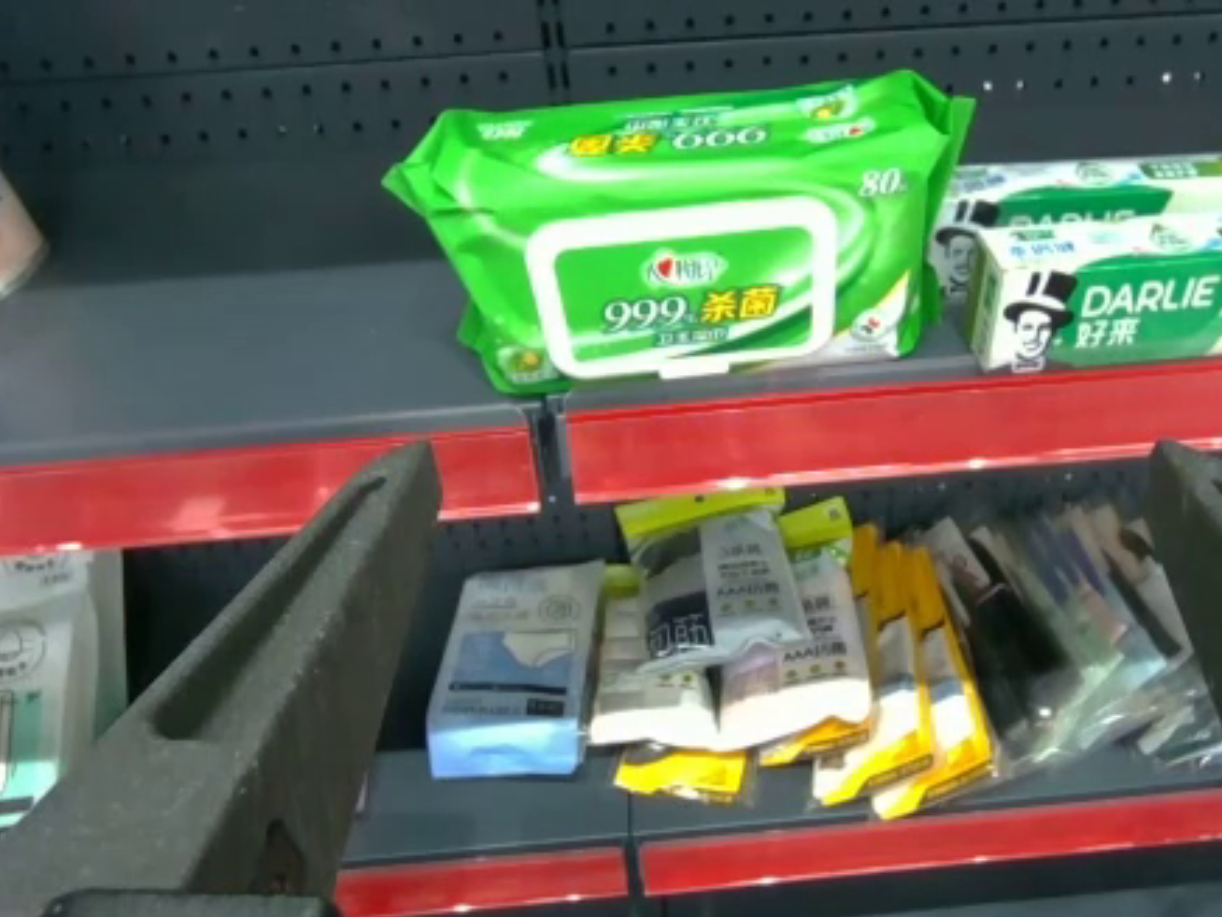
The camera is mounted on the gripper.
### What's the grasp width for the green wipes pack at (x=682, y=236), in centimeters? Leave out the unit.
10.6

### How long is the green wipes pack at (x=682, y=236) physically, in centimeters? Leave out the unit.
18.0

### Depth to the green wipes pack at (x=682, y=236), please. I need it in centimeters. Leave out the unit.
33.4

